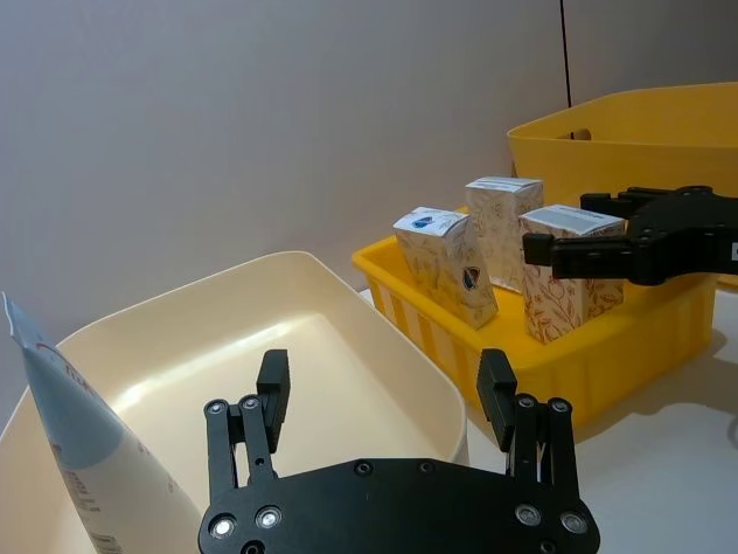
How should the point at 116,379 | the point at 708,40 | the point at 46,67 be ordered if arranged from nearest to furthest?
1. the point at 46,67
2. the point at 116,379
3. the point at 708,40

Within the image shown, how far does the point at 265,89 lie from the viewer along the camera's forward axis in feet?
1.403

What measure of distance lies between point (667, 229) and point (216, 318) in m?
0.390

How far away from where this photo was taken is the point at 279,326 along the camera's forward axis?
480 mm

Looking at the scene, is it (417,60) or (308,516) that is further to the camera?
(417,60)

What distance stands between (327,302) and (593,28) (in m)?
0.462

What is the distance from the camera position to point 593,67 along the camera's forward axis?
0.567 metres

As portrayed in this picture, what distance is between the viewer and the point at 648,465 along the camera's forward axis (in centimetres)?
24.8

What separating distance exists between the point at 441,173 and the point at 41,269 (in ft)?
1.345

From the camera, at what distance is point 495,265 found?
0.440 metres

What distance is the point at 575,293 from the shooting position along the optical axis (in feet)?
0.991

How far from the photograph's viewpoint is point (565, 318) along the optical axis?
1.045 feet

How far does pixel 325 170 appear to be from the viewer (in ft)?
1.556

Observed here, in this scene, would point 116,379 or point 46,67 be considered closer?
point 46,67

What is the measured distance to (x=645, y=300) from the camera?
25.9 cm

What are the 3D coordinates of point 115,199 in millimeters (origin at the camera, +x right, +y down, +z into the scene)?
(-227, -69, 408)

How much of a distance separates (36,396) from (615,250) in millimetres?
269

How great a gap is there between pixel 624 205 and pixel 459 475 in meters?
0.253

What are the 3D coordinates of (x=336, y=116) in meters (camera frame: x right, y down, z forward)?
(-0.032, -0.161, 0.461)

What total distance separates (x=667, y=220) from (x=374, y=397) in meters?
0.225

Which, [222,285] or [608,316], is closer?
[608,316]

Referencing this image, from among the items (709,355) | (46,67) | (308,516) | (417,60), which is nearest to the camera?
(308,516)

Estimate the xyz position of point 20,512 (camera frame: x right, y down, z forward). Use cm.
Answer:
(-21.0, 14.2, 27.5)
